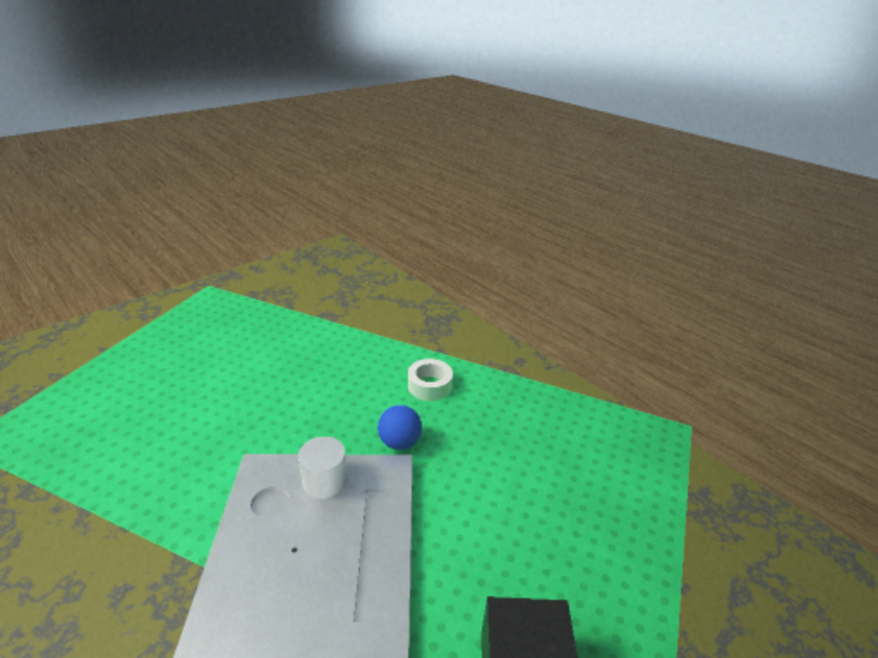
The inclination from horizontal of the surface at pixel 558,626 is 0 deg.
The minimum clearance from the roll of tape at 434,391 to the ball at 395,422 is 45mm.
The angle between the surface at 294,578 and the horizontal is 0 deg.
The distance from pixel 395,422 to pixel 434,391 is 87mm.
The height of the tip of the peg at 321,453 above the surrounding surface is 35mm.
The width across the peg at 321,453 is 39mm.
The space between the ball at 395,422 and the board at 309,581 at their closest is 6mm.
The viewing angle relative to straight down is 55 deg.
